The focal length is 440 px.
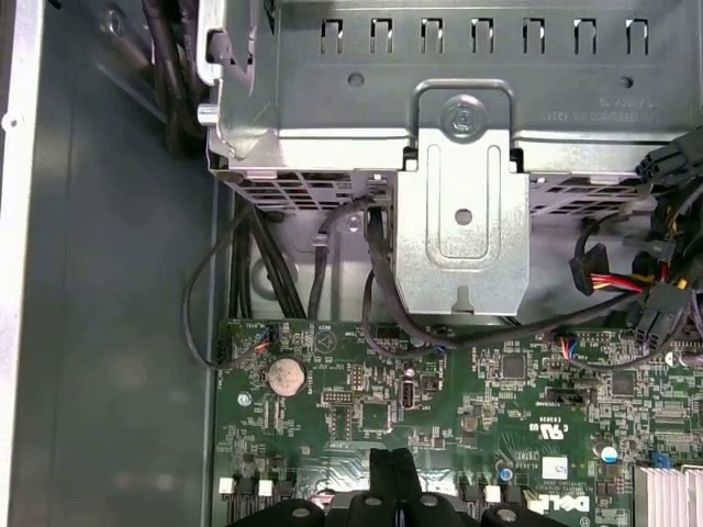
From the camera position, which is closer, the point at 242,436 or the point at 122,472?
the point at 122,472

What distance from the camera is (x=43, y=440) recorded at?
0.118 metres

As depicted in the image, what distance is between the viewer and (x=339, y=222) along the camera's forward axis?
0.839ft

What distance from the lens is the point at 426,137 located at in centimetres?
16.0

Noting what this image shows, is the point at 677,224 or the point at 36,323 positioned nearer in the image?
the point at 36,323

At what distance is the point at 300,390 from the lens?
23.7 cm

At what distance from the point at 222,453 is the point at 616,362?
0.723 feet

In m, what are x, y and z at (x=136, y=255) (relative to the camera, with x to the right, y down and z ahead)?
(-0.081, -0.005, 0.164)

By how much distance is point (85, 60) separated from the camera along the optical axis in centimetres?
12.8

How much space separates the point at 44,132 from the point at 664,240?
19.2 cm

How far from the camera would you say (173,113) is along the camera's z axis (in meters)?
0.161

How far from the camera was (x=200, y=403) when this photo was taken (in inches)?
8.95

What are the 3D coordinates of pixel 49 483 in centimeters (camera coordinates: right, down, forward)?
(-8.5, 6.0, 12.0)

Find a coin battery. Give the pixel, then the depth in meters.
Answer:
(287, 377), 0.233 meters

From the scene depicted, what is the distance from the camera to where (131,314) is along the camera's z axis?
16.1 centimetres

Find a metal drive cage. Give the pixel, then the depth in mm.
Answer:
(460,209), 158 mm

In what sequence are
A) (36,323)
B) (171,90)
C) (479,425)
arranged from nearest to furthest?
(36,323)
(171,90)
(479,425)

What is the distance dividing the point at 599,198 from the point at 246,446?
22.0 centimetres

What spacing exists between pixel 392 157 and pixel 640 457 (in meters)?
0.208

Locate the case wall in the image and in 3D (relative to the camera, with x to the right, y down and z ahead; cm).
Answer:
[109,329], at (-8.3, 2.1, 14.7)
